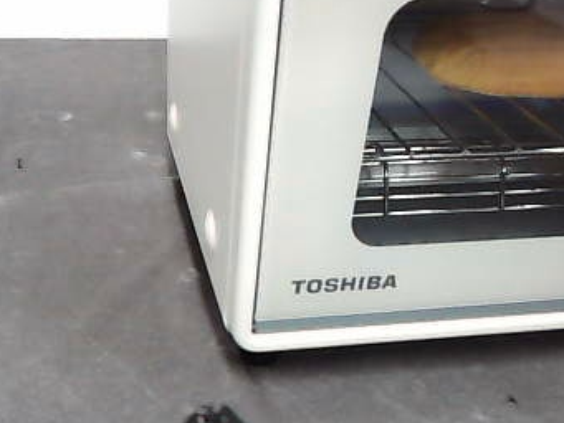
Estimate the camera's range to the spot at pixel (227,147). Around 27.2cm.
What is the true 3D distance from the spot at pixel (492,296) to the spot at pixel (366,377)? Around 6.0cm.
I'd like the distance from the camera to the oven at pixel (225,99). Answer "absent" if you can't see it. Around 27.3cm.
